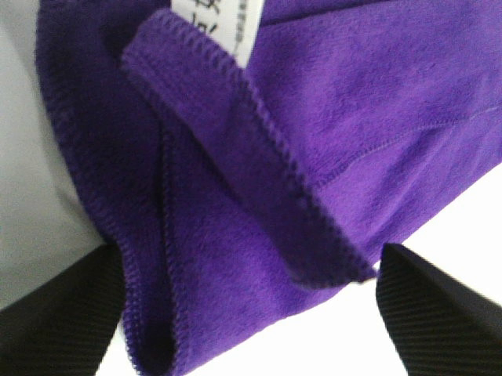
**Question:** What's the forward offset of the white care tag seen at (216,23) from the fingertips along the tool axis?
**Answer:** 1.8 cm

